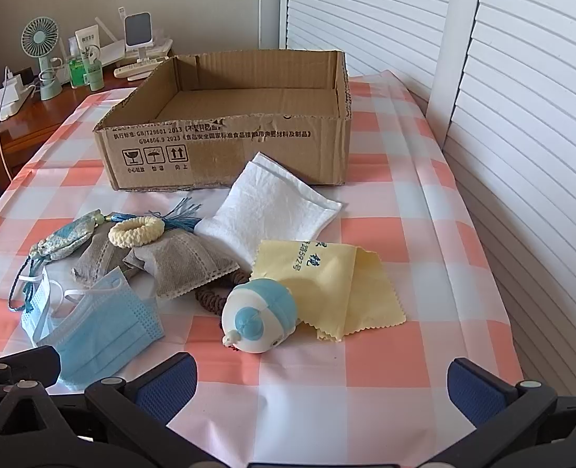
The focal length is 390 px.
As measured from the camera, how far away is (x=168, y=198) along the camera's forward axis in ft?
1.276

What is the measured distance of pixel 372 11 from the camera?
25.61 inches

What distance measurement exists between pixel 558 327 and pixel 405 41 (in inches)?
20.08

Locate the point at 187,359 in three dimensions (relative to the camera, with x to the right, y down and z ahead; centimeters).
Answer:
(-3.4, 4.0, 12.1)

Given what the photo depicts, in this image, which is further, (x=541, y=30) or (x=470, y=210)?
(x=470, y=210)

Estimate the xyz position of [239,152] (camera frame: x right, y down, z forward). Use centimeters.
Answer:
(-4.6, -7.8, 36.3)

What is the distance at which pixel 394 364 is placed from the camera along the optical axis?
243 mm

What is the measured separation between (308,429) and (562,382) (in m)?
0.384

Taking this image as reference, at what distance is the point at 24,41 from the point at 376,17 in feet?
2.654

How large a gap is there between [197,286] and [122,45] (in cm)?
91.8

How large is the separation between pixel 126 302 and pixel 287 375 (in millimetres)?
122

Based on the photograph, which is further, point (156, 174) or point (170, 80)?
point (170, 80)

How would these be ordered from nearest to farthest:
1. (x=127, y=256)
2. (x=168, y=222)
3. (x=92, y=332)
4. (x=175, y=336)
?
(x=92, y=332), (x=175, y=336), (x=127, y=256), (x=168, y=222)

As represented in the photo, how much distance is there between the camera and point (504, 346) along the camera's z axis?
0.249m

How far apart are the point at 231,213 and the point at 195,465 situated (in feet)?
0.939

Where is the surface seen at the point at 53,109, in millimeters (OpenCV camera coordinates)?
(-543, -296, 750)

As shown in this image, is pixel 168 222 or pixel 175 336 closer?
pixel 175 336

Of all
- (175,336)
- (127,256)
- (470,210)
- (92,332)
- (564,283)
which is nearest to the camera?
(92,332)

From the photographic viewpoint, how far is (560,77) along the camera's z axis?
1.008ft

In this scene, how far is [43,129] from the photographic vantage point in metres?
0.682

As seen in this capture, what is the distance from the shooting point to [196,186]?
1.287 feet

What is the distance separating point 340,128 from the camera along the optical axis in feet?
1.120

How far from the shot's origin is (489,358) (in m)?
0.242
